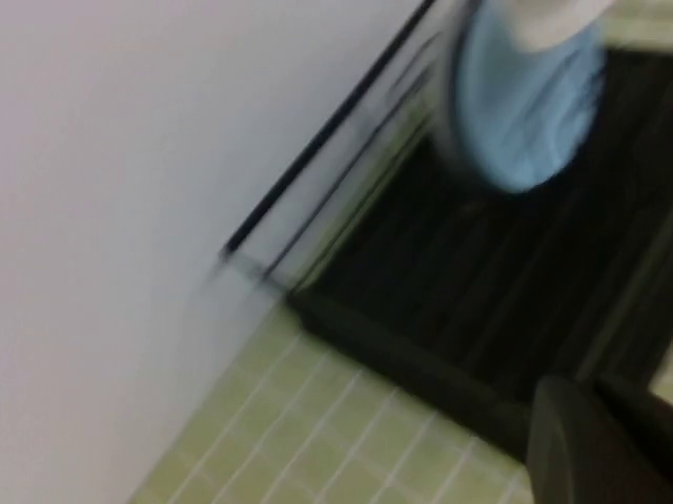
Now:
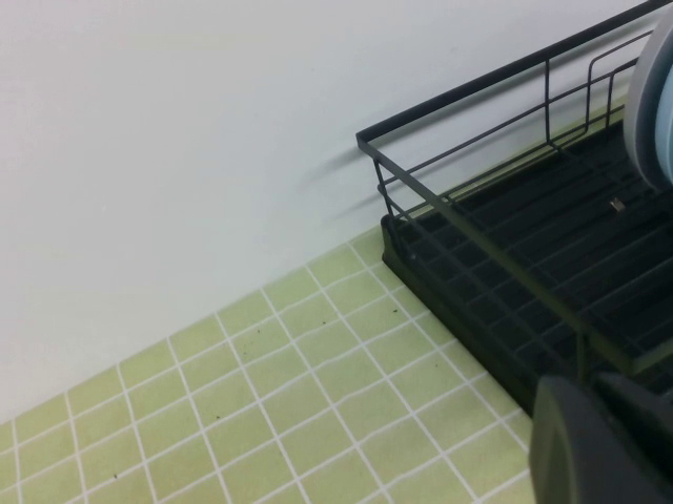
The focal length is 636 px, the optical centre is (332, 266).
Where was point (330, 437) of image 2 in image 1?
out of view
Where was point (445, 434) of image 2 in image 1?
out of view
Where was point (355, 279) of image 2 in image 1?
[288, 358]
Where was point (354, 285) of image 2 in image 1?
[289, 364]
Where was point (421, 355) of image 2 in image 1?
[369, 417]
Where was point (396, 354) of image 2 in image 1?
[348, 424]
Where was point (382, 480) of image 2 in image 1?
out of view
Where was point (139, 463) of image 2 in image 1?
out of view
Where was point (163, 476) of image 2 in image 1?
out of view
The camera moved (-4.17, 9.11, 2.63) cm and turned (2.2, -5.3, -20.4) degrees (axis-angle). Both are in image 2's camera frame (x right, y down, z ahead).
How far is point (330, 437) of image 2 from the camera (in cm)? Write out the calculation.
Same point in image 1: out of view, so can't triangulate
Depth by eye ≈ 47.2 cm
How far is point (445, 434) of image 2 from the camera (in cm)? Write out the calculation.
Same point in image 1: out of view, so can't triangulate
Depth by eye ≈ 45.7 cm
